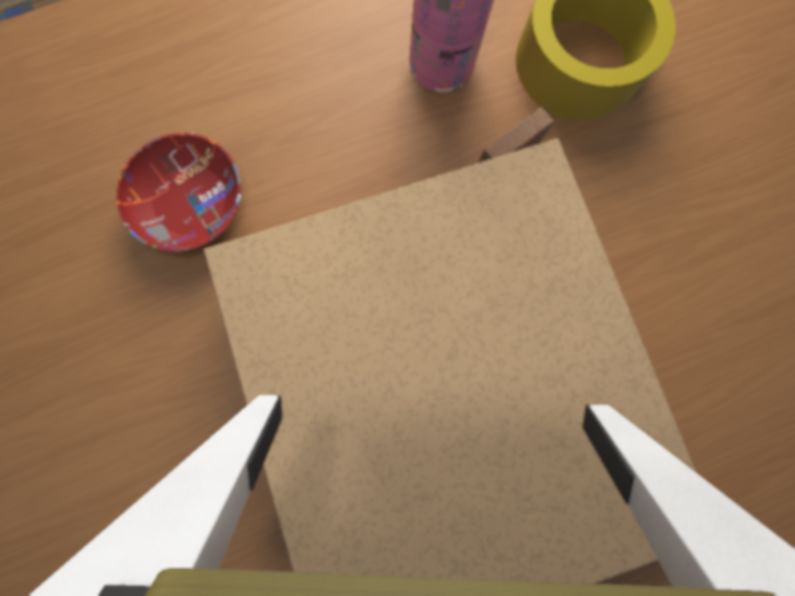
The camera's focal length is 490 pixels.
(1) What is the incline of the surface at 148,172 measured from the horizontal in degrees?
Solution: 42
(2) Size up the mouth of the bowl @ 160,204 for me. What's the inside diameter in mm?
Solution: 86
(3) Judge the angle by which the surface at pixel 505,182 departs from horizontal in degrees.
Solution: 0
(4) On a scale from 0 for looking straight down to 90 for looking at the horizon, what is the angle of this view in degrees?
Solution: 9
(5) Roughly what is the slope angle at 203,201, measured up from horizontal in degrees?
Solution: 0
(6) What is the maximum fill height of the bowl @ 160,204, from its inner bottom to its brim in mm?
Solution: 19
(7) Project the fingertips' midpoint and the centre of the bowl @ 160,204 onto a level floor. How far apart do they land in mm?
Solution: 216
